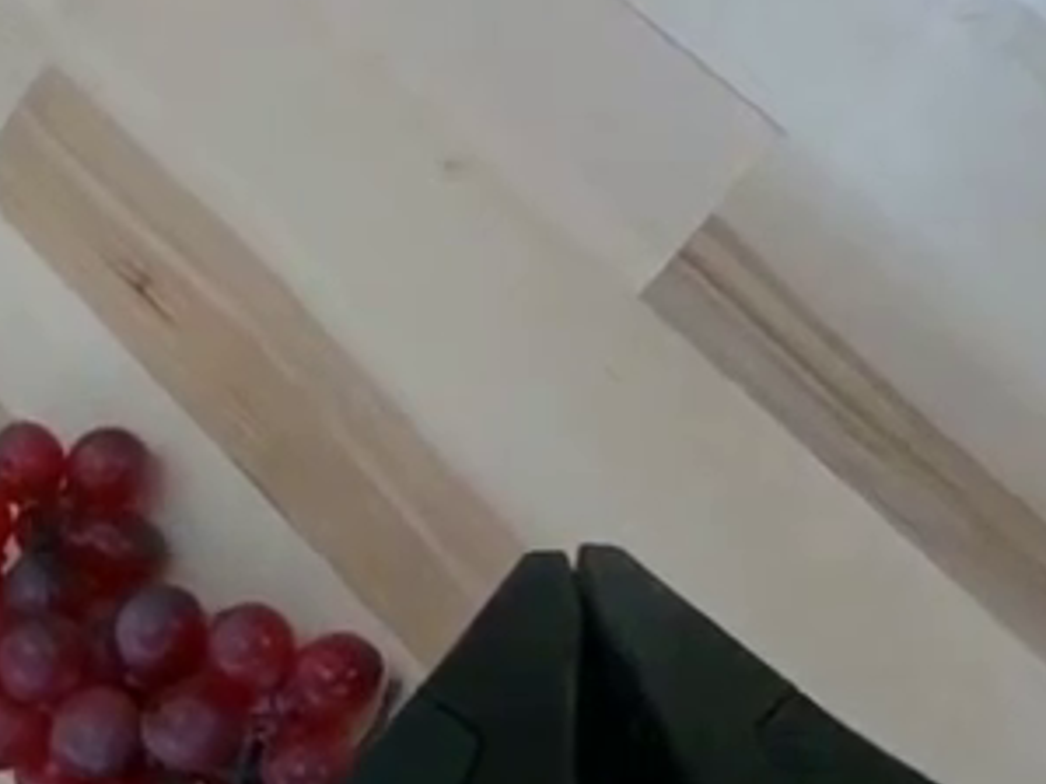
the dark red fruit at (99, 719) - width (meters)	0.017
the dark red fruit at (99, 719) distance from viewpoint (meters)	0.221
